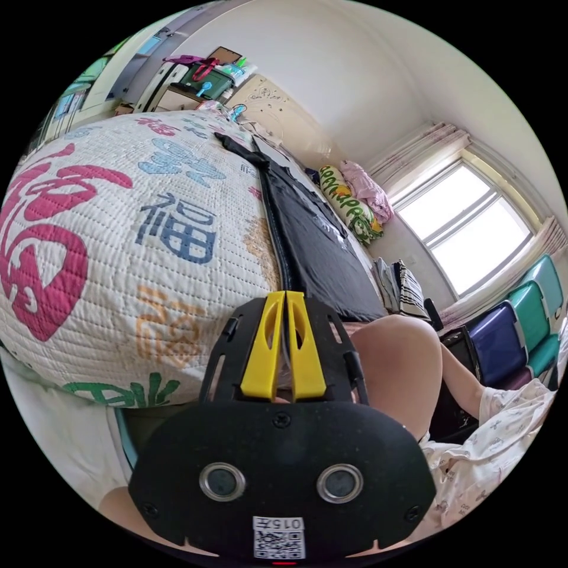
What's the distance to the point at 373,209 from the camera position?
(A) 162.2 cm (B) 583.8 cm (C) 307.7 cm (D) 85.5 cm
(A)
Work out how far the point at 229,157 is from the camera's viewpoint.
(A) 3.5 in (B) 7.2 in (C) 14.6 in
(C)
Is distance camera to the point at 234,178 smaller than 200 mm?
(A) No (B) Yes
(A)
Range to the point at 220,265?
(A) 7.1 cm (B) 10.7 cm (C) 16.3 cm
(C)
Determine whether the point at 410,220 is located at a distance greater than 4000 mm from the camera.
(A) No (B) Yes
(A)
